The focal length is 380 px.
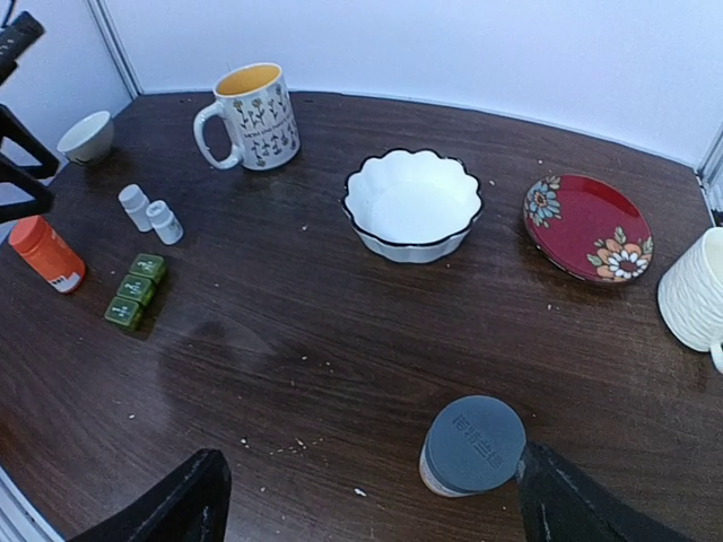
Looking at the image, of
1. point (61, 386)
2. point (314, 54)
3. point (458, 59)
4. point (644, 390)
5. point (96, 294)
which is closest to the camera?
point (644, 390)

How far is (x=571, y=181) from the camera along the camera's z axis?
0.41 metres

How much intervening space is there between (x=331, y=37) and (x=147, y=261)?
0.44m

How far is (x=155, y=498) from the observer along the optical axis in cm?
6.4

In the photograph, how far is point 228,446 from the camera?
283mm

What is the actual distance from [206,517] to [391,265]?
0.31 m

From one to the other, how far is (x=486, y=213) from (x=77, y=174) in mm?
697

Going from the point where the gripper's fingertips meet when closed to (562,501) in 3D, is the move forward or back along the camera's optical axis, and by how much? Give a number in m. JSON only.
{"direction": "back", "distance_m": 0.023}

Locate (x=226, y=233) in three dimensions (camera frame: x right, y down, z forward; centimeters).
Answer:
(-16.3, -4.1, 42.3)

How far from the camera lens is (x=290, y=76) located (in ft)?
2.02

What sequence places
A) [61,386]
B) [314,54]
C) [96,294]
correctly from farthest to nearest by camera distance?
[314,54], [96,294], [61,386]

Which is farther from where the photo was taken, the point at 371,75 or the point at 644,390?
the point at 371,75

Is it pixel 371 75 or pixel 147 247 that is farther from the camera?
pixel 371 75

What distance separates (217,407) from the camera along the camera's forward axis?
0.30m

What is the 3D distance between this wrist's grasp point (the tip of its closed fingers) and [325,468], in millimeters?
206

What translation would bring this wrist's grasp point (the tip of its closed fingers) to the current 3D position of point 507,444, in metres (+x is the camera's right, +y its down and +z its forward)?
(0.070, 0.035, 0.080)

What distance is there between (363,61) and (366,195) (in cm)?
29.5

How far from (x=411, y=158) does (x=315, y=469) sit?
12.78 inches

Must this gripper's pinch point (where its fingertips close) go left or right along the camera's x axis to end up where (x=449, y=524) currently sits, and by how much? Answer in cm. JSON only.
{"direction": "right", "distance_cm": 5.9}

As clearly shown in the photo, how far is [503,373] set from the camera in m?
0.30

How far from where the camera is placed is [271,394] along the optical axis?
30.9 centimetres

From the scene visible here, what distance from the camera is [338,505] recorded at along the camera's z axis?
251mm

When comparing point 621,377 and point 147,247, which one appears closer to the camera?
point 621,377

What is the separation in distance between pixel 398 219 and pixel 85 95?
2.533 ft

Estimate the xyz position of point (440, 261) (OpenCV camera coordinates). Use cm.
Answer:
(7.2, -0.7, 37.4)

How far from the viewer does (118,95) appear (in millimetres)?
715

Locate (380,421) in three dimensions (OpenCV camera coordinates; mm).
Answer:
(10, 122, 289)
